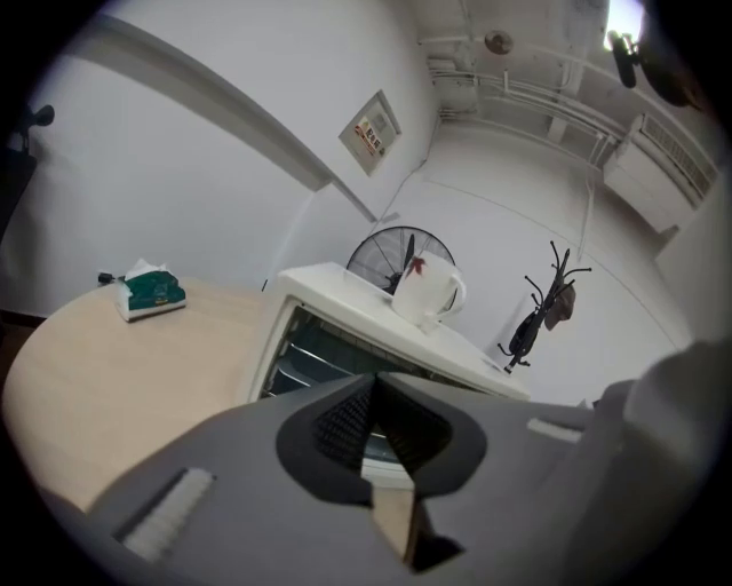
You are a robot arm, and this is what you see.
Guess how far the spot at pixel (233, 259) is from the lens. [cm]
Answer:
about 92.6 centimetres
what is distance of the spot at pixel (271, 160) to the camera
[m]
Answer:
about 0.773 metres
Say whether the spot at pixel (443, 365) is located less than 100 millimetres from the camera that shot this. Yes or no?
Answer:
no
